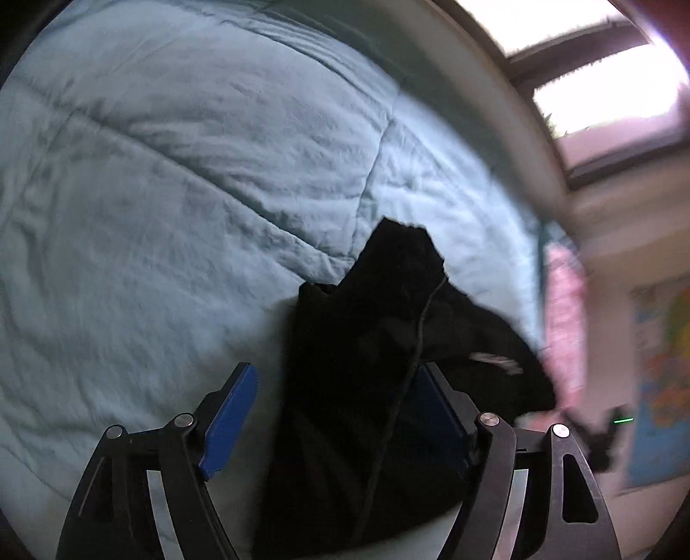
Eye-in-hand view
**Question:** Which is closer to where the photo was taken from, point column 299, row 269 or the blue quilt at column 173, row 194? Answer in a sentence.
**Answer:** Measured from the camera, the closer of point column 299, row 269 and the blue quilt at column 173, row 194 is the blue quilt at column 173, row 194.

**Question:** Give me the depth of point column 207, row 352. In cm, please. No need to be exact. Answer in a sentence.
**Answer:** Relative to the camera, point column 207, row 352 sits at a depth of 19 centimetres.

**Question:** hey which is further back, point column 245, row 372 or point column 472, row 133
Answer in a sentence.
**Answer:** Of point column 245, row 372 and point column 472, row 133, the camera is farther from point column 472, row 133.

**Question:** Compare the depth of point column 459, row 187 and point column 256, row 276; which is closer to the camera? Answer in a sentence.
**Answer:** Between point column 459, row 187 and point column 256, row 276, the one that comes first in depth is point column 256, row 276.

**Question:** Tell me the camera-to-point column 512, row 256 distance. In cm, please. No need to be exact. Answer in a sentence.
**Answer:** The z-distance from the camera to point column 512, row 256 is 66 centimetres.

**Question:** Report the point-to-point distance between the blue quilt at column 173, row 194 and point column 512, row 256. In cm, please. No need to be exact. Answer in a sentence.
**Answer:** The real-world distance between the blue quilt at column 173, row 194 and point column 512, row 256 is approximately 81 centimetres.

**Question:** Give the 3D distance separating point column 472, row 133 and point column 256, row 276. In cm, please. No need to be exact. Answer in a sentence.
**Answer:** The vector from point column 472, row 133 to point column 256, row 276 has a length of 74 centimetres.

